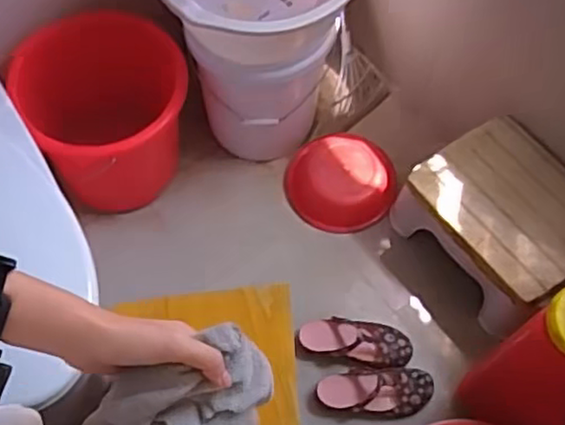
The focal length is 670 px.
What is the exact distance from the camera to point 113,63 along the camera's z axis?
4.839ft

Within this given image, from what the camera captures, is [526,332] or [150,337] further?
[526,332]

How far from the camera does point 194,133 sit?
1.601 metres

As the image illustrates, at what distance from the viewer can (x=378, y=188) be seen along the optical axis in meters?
1.539

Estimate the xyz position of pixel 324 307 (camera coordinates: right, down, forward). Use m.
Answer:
(0.096, 0.224, 1.554)

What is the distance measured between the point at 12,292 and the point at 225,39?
0.979m

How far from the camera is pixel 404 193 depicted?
1.549 metres

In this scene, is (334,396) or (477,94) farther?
(477,94)

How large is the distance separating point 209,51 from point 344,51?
1.356 ft

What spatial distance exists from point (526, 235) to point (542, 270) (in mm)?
81

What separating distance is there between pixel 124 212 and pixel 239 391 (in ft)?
3.863

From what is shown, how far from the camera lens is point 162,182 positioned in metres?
1.611

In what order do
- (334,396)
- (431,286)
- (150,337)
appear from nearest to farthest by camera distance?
(150,337) → (334,396) → (431,286)

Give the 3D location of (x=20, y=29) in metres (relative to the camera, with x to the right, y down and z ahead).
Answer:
(-0.563, -0.385, 1.447)

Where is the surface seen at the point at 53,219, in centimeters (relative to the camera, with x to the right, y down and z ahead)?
(-41.3, 1.4, 118.1)

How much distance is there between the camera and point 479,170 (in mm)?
1421

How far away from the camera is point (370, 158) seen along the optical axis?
153.6 centimetres

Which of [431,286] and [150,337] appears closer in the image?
[150,337]

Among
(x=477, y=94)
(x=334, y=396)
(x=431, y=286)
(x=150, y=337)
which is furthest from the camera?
(x=477, y=94)

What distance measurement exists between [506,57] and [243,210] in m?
0.722

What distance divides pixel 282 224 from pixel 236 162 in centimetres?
18.4

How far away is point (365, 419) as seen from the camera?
134.4cm

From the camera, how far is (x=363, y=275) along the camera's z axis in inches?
61.23
